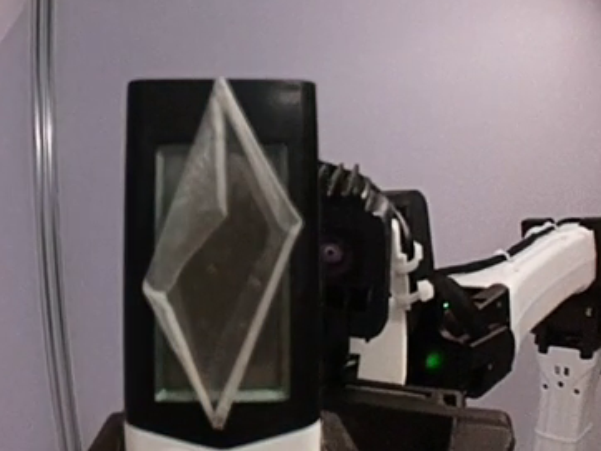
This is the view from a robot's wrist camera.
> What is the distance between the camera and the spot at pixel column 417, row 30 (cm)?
74.3 centimetres.
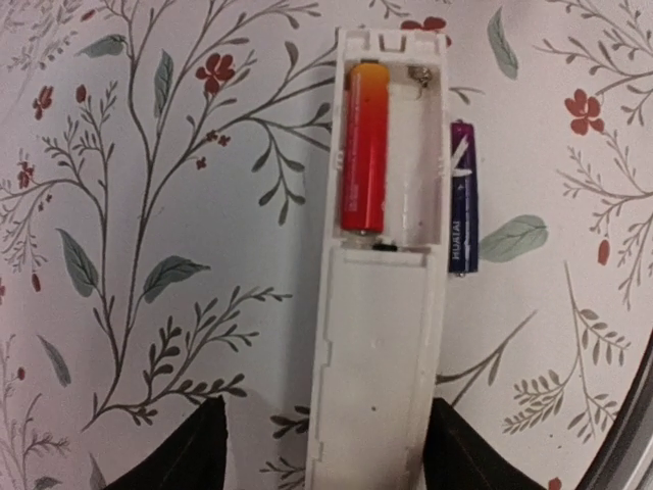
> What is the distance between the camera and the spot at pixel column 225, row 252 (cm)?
10.4 centimetres.
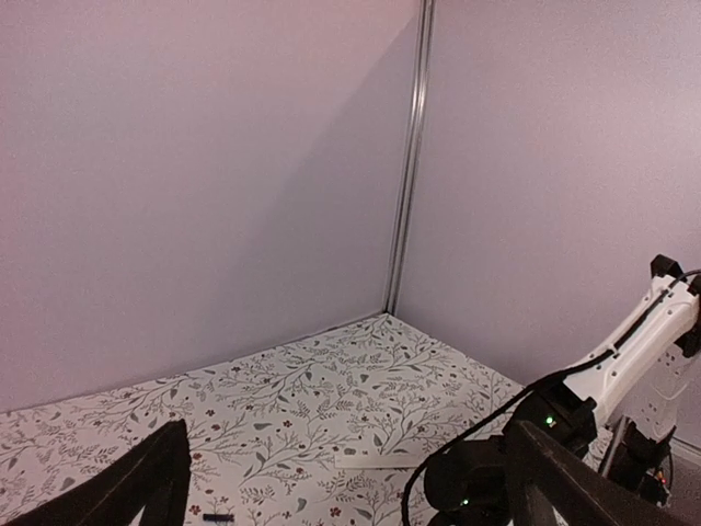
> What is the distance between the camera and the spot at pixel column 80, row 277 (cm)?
52.4 centimetres.
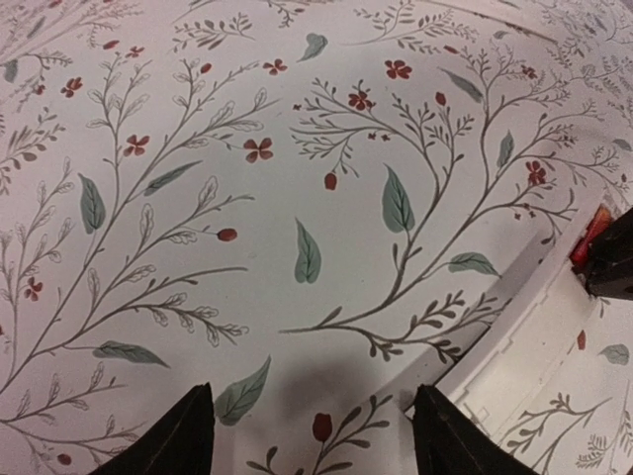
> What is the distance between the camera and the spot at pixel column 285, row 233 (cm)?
13.6 centimetres.
